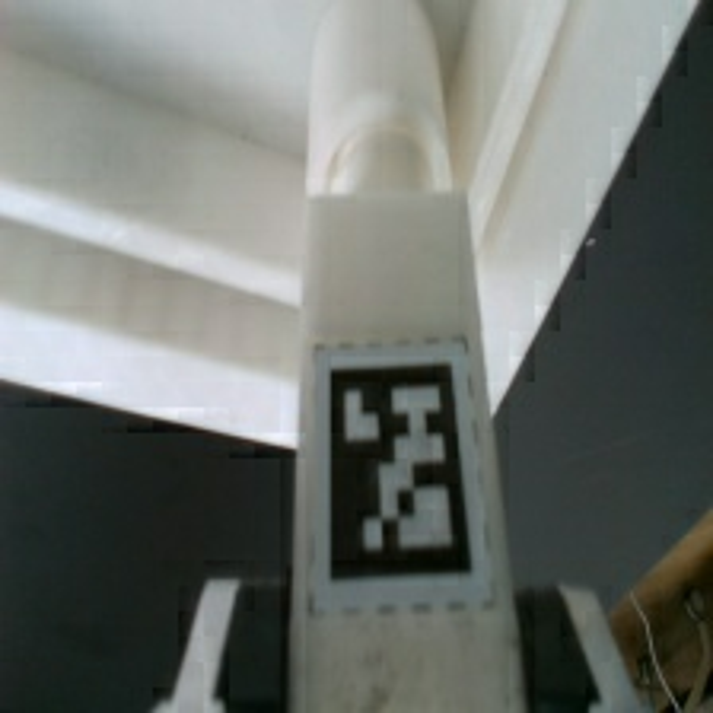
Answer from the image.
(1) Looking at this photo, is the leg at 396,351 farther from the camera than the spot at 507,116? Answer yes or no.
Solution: no
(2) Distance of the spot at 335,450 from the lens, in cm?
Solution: Its depth is about 7.1 centimetres.
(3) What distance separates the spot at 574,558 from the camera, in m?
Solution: I'd say 0.268 metres.
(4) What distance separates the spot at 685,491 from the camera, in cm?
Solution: It's about 23.8 centimetres away.
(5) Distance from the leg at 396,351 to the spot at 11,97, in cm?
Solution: That's roughly 11.1 centimetres.
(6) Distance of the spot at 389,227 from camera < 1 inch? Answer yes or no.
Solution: no
